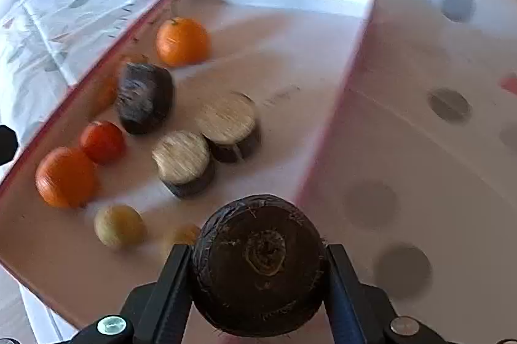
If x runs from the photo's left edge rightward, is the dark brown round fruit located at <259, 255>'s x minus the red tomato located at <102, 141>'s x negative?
no
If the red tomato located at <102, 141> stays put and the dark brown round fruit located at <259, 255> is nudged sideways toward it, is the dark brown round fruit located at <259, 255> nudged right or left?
left
